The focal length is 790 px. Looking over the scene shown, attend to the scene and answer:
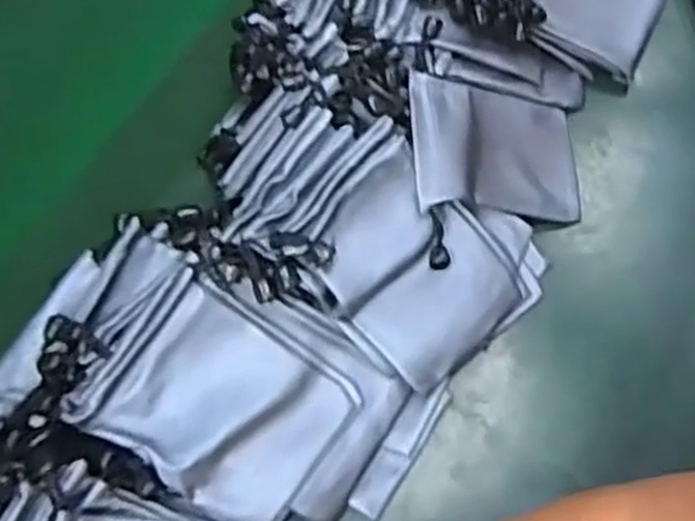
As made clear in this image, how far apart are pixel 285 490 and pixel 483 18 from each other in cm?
26.4

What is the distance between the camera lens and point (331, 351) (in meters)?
0.402

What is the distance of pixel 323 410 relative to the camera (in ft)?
1.303

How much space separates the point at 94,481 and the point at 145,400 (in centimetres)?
3.7

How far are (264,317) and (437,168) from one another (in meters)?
0.112

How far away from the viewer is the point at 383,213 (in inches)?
15.86

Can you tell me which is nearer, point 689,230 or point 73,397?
point 73,397

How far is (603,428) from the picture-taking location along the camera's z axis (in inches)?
16.23

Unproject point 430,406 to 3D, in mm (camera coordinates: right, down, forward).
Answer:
(45, 73, 416)

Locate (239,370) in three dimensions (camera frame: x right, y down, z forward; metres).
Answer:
(-0.046, 0.048, 0.393)

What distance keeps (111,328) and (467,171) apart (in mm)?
187

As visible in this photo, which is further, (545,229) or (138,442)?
(545,229)

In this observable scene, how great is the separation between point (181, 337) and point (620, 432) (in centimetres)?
22.5

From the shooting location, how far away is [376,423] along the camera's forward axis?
0.403m

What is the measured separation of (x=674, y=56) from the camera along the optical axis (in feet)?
1.524

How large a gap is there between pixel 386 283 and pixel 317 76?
113 mm

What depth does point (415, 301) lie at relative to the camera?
0.404 metres

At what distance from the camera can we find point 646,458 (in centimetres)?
40.5

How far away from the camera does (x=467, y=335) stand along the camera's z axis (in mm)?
404

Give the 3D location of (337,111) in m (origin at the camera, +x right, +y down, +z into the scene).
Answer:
(-0.004, -0.078, 0.408)

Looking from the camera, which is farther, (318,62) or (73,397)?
(318,62)
